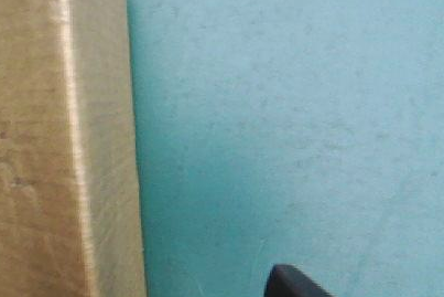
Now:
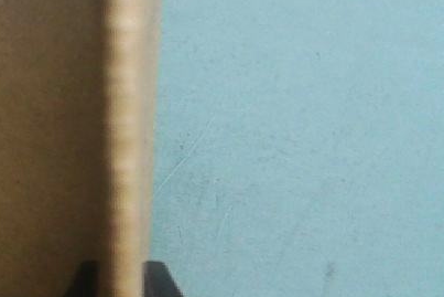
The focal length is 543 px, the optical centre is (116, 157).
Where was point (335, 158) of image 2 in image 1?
[418, 140]
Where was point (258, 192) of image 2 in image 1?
[302, 214]
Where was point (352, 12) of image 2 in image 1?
out of view
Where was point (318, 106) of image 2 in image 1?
[384, 62]
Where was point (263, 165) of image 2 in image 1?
[305, 172]
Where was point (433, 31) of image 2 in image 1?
out of view
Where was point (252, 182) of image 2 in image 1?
[292, 201]
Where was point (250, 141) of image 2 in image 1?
[281, 141]
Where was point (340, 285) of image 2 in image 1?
out of view
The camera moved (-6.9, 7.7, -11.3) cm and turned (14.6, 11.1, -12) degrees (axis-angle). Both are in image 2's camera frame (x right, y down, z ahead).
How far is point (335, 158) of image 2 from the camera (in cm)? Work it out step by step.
Same point in image 1: (418, 140)
Lens distortion: small
Corrected for the turn = (418, 140) rotated by (-14.6, -11.1, 12) degrees = (284, 326)
Disparity in y = 326 - 158 = 168 px
Pixels from centre = 326 - 157 = 169 px
Depth = (focal length * move down - pixels from centre * move ahead) / disparity = (543 * 7.7 - 169 * (-11.3)) / 168 = (4181.1 - (-1909.7)) / 168 = 6090.8 / 168 = 36.3 cm
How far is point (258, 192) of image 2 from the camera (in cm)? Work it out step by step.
Same point in image 1: (302, 214)
Lens distortion: small
Corrected for the turn = (302, 214) rotated by (-14.6, -11.1, 12) degrees = (169, 383)
Disparity in y = 383 - 192 = 191 px
Pixels from centre = 383 - 157 = 226 px
Depth = (focal length * move down - pixels from centre * move ahead) / disparity = (543 * 7.7 - 226 * (-11.3)) / 191 = (4181.1 - (-2553.8)) / 191 = 6734.9 / 191 = 35.3 cm
